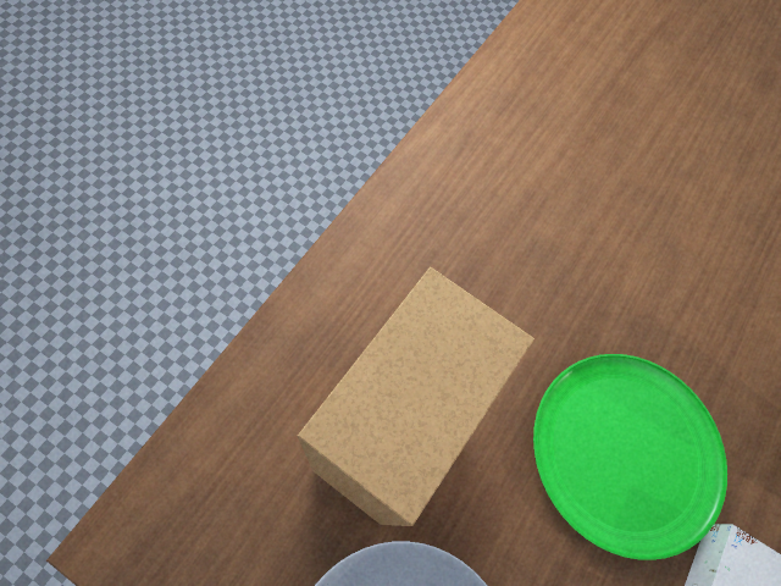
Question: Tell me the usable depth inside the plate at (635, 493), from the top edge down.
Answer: about 11 millimeters

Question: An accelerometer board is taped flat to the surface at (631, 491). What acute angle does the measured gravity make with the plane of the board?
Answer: about 90°

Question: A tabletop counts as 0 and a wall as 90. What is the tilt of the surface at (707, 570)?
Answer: about 90°

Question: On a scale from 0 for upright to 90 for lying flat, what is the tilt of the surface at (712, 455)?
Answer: about 68°

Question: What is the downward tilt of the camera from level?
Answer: about 67°

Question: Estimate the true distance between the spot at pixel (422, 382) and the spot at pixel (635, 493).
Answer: about 345 millimeters

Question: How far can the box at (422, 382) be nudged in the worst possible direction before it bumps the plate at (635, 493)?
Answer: about 76 millimeters

